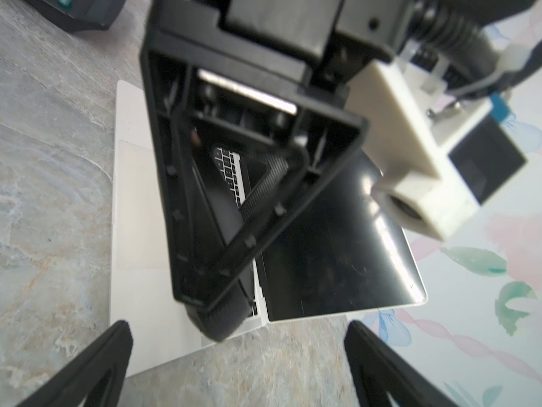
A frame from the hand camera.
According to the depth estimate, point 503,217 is 48.0 centimeters from the camera.
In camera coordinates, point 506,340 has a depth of 46.3 centimeters.
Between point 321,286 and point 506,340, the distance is 37.9 centimeters.
